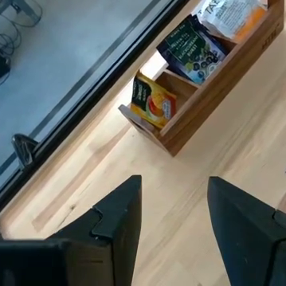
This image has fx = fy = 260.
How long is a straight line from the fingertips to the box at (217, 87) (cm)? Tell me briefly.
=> 24.8 cm.
